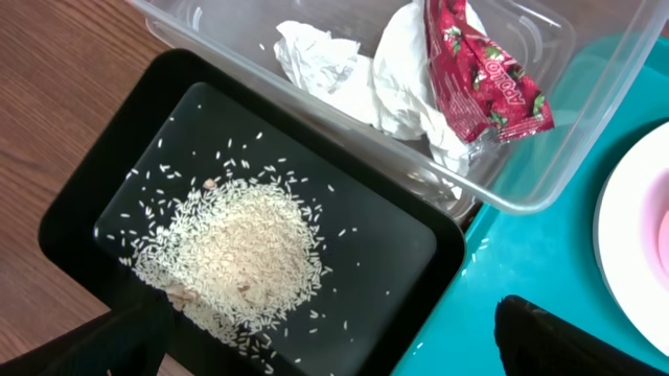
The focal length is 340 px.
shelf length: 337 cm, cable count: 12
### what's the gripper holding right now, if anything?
nothing, it looks empty

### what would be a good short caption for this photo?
rice on a black tray beside a plastic container

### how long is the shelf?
337 cm

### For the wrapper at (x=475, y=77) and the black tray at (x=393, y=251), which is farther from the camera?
black tray

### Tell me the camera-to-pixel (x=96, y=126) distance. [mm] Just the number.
304

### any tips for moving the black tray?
keep it level so the grains don't spill

